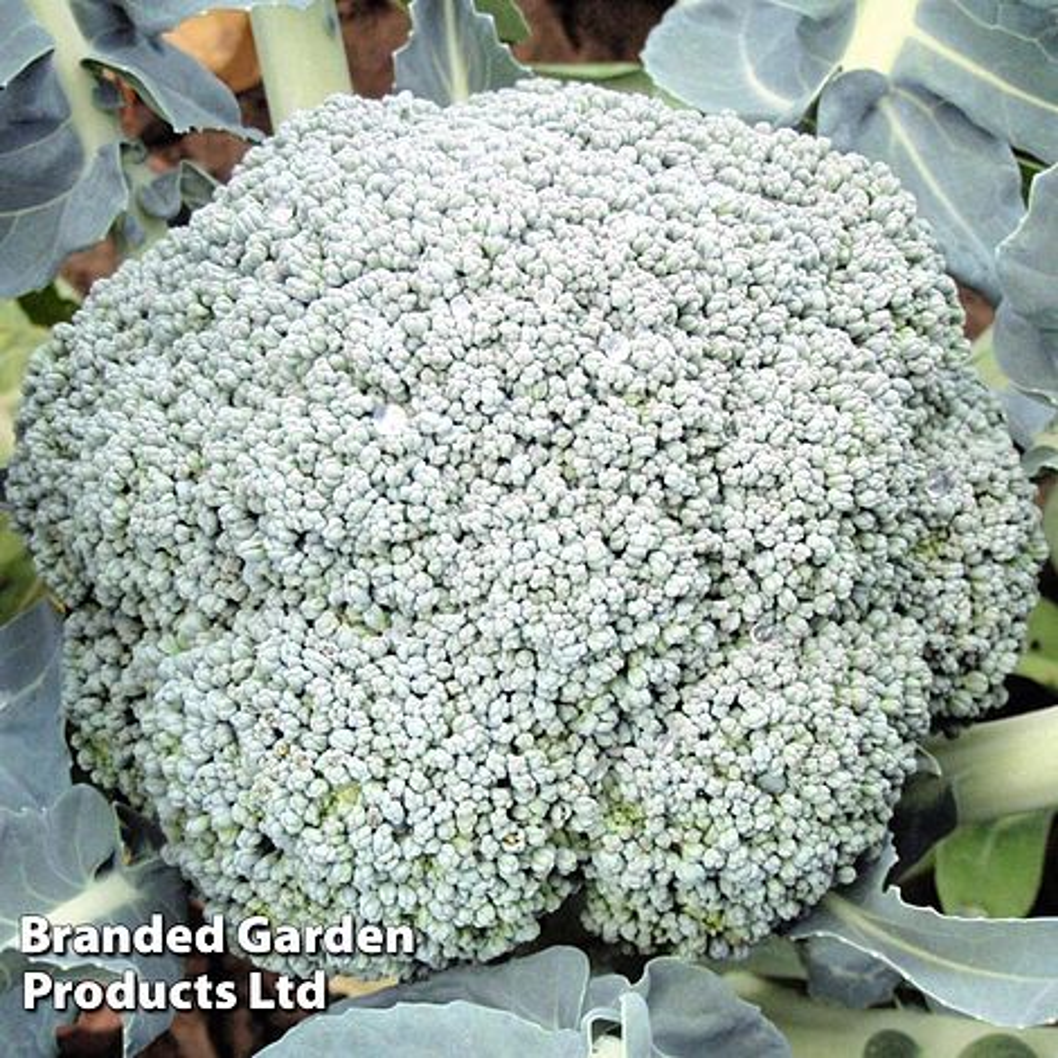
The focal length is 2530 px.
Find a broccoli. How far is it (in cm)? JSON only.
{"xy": [523, 525], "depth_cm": 39.7}
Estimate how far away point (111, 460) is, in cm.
41.6
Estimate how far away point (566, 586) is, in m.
0.39
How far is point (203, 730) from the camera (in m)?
0.41
